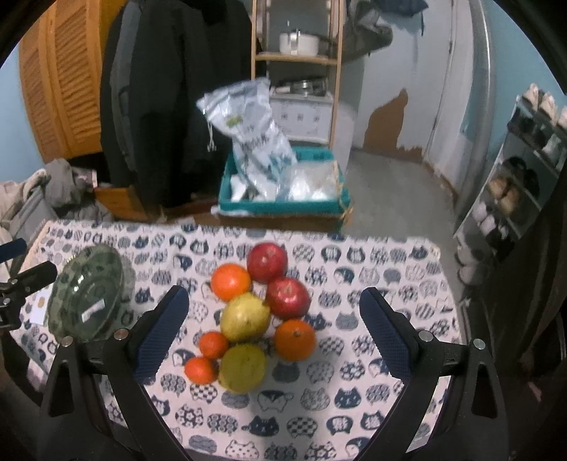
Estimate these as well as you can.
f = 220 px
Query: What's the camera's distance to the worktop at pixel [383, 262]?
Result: 393 millimetres
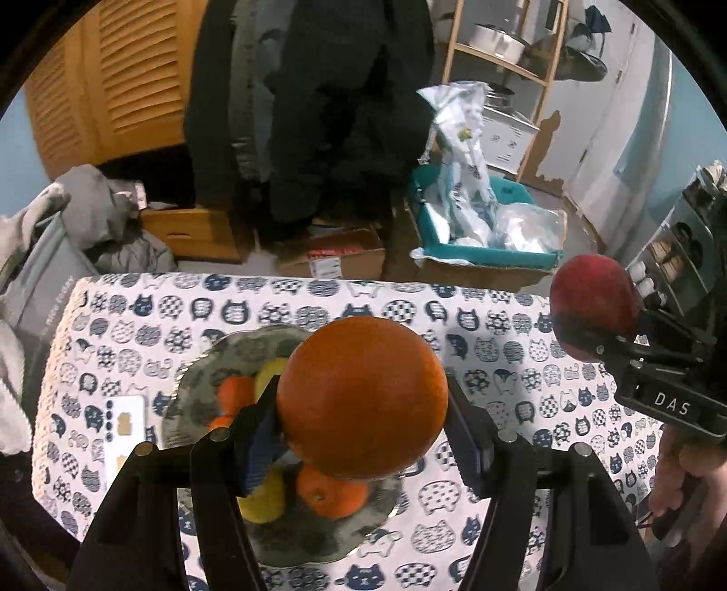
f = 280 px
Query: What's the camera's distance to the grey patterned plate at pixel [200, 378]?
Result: 280 millimetres
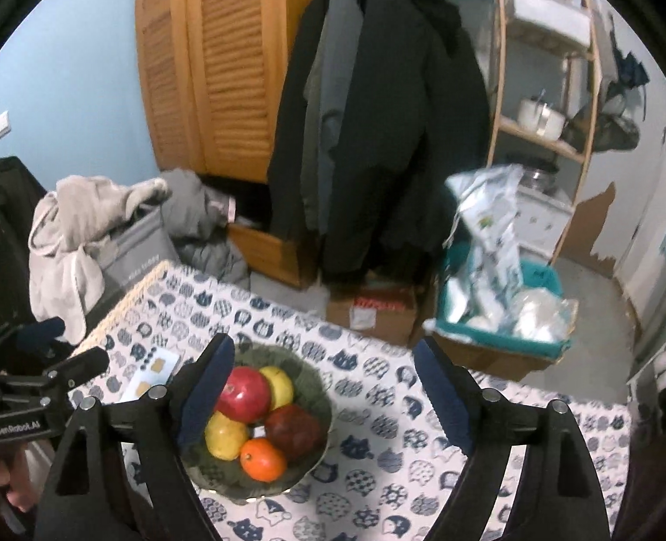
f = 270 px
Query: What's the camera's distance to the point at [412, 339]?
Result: 763 millimetres
